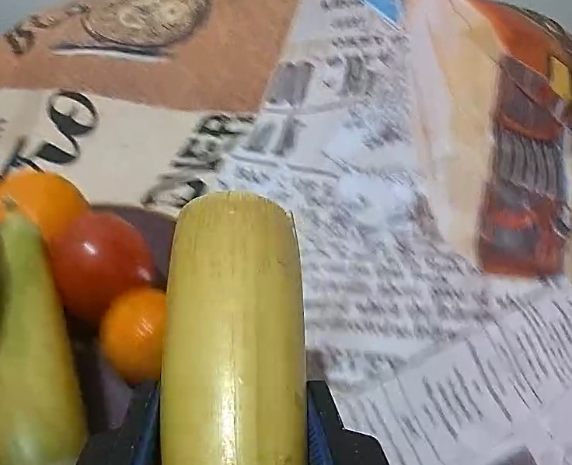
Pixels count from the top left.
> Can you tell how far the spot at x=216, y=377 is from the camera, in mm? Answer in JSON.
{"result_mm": 94}
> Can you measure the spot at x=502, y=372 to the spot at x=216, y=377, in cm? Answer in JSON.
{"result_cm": 13.6}
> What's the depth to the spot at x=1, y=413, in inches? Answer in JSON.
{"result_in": 4.8}
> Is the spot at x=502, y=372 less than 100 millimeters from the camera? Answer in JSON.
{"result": false}
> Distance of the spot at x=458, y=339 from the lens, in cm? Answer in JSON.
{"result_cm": 19.1}
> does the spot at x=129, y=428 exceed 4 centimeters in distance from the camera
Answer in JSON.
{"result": true}
